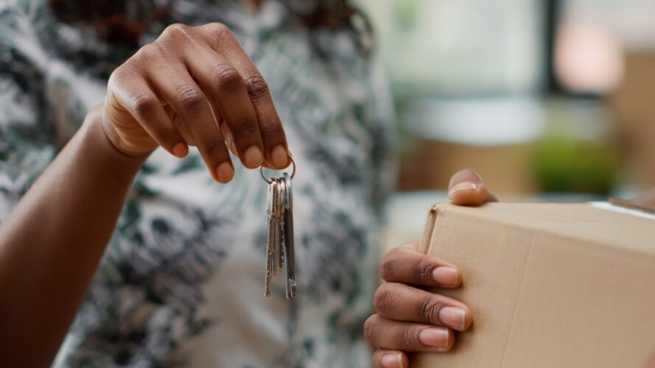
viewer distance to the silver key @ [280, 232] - 56.9 cm
